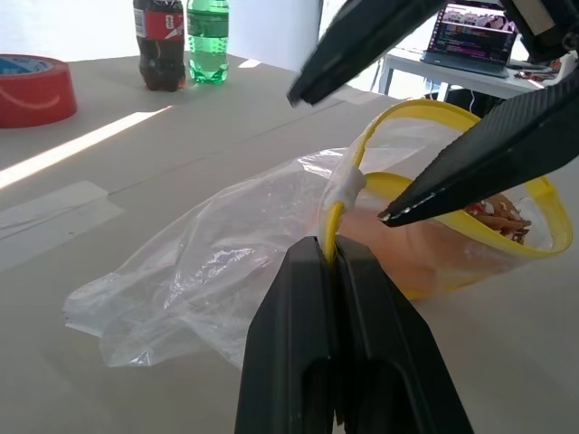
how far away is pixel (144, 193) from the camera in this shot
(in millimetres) Its depth is about 277mm.
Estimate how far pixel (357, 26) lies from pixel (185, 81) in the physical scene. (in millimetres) approx 515mm
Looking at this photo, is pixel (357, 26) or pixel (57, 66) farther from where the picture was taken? Pixel (57, 66) is the more distant one.
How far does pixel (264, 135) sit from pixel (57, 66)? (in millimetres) Looks like 245mm.
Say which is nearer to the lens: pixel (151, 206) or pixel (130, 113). Pixel (151, 206) is closest.
